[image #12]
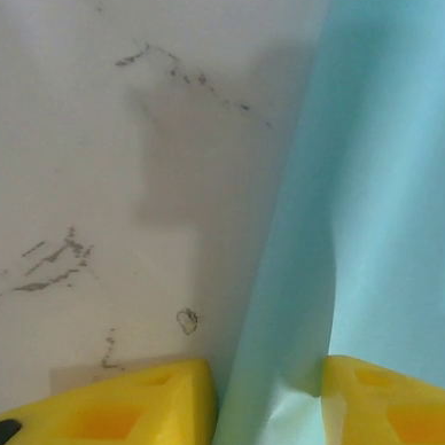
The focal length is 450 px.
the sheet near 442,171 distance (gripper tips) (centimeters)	6.2
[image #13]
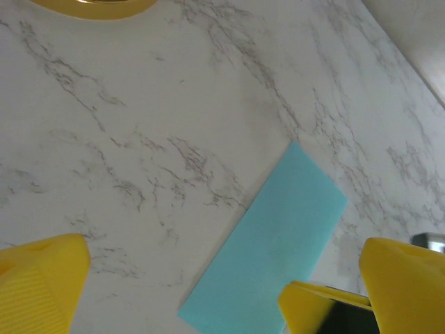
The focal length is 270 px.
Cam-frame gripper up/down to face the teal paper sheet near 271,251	down
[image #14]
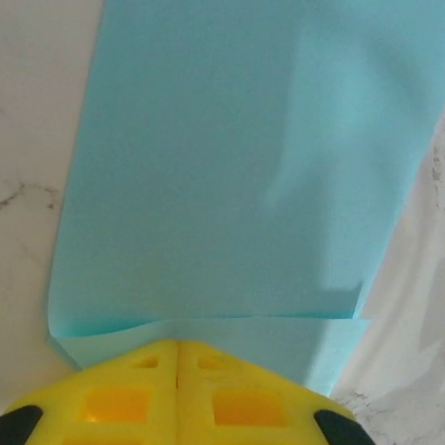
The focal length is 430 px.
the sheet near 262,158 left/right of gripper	right
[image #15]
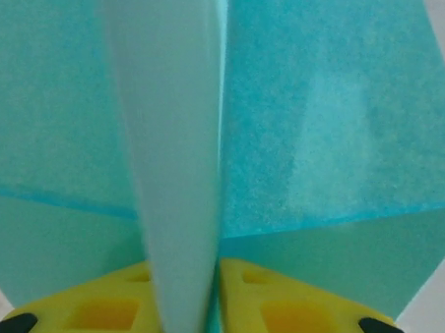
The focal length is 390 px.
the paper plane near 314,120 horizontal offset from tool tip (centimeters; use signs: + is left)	-2.6
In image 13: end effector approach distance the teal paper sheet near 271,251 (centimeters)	11.7
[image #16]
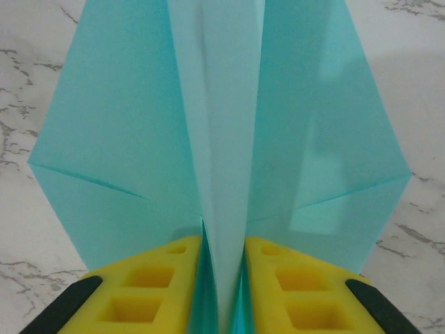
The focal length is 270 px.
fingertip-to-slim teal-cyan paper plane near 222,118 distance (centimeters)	4.6
